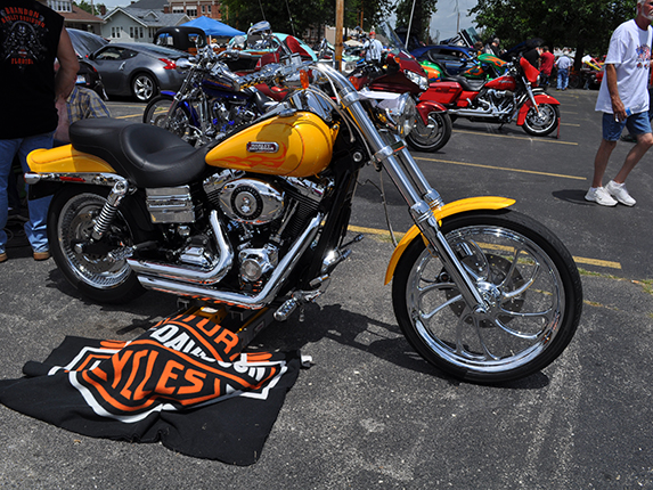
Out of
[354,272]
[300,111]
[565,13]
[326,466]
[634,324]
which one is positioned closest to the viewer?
[326,466]

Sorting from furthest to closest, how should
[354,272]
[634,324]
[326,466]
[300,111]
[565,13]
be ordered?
[565,13]
[354,272]
[634,324]
[300,111]
[326,466]

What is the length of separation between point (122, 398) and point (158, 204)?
1.07m

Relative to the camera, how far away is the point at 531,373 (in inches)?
109

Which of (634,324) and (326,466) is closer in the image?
(326,466)

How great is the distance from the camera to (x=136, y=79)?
45.4 feet

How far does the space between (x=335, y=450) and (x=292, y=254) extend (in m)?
0.96

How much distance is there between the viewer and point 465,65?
18.0m

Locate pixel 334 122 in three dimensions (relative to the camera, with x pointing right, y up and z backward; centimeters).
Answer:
(4, 61, -277)

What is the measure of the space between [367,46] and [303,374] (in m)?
1.80

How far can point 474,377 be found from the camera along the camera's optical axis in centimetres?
283

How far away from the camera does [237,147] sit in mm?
2779

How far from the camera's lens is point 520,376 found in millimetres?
2777

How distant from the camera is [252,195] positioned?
2763 millimetres

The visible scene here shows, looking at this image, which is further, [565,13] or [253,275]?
[565,13]

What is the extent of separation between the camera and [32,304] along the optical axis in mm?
3570

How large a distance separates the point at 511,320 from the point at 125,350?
76.5 inches

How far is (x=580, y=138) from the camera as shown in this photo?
37.7ft

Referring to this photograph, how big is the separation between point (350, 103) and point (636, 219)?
180 inches

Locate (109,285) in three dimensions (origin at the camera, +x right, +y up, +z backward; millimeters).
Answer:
(-1389, -260, -3538)

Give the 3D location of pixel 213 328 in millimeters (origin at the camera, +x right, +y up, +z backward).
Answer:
(-601, -446, -2945)

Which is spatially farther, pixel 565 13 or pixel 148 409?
pixel 565 13

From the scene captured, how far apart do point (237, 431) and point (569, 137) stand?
36.3ft
